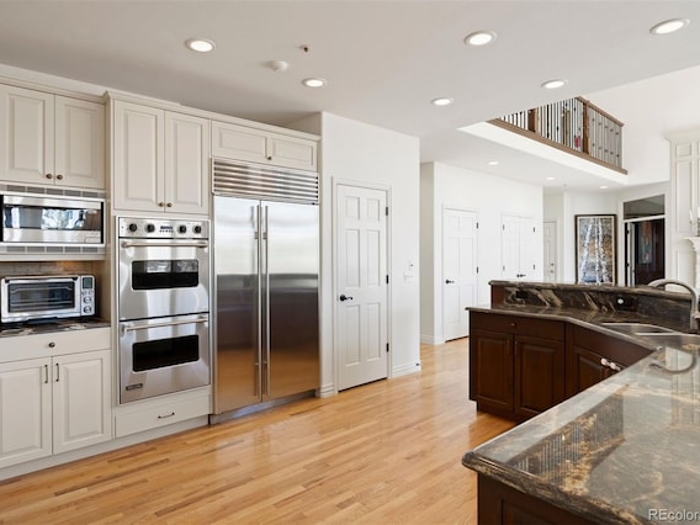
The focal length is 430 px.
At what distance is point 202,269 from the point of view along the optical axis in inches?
129

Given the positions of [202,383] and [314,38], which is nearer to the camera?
[314,38]

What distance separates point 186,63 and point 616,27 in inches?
109

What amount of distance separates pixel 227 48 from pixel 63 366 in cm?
231

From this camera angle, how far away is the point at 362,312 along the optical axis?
4.39 metres

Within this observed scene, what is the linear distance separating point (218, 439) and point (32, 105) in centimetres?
259

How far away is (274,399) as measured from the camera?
3.71m

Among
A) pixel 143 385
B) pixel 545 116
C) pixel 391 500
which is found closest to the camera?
pixel 391 500

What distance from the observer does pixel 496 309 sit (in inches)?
136

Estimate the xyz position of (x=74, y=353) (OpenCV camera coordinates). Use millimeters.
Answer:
(-1794, 589, 2702)

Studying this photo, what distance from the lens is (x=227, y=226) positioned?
3.41 metres

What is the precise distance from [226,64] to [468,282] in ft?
16.4

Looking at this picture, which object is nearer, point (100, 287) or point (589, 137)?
point (100, 287)

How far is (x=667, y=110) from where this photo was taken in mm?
6474

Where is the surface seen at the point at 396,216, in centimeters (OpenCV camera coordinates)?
(51, -51, 474)

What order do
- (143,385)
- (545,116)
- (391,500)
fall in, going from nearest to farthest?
(391,500) → (143,385) → (545,116)

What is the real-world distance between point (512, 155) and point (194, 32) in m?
4.54

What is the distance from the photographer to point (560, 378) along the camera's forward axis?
305cm

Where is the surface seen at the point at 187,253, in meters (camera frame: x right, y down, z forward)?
(-1.24, -0.07, 3.21)

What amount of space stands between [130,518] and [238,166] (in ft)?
8.20

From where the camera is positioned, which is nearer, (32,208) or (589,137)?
(32,208)

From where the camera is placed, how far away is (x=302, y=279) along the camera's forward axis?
387cm

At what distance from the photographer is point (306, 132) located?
415 cm
